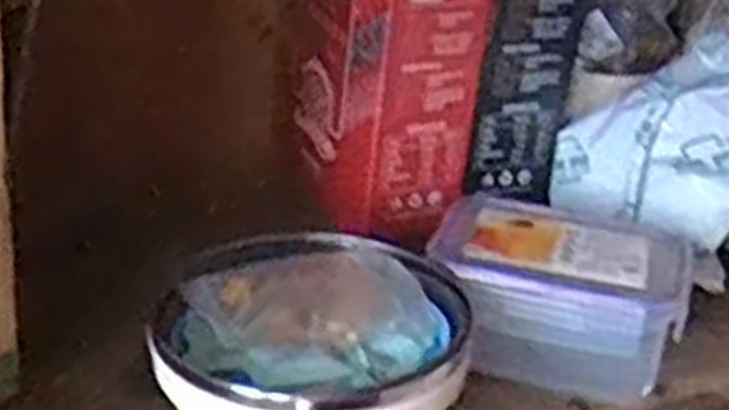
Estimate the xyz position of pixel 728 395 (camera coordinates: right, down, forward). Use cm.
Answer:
(19.2, 10.1, 59.9)

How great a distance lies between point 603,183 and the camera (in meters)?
0.678

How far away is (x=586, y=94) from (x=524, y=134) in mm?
68

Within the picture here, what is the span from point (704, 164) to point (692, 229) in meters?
0.045

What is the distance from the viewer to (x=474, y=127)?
0.694 meters

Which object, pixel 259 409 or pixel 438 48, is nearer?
pixel 259 409

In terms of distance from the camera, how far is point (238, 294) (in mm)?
527

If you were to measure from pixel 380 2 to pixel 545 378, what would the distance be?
22.2cm

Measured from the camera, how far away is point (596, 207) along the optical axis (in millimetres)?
687

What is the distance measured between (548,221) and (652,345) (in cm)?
9.4

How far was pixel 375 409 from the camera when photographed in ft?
1.549

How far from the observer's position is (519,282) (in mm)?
554

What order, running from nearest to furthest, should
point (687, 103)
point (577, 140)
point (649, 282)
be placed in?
point (649, 282)
point (687, 103)
point (577, 140)

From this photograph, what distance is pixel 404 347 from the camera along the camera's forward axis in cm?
51.3

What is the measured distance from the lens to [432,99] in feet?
2.184

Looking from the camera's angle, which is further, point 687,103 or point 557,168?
point 557,168

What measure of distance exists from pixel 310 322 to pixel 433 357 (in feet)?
0.199

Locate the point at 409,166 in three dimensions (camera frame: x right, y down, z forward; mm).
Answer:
(27, -23, 683)

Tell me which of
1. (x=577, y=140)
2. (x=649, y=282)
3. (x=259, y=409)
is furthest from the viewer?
(x=577, y=140)

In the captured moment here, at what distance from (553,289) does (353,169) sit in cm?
18.6

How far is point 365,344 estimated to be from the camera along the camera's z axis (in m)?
0.511

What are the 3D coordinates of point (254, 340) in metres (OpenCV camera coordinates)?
(-0.047, 0.059, 0.496)

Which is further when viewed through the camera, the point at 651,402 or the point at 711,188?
the point at 711,188
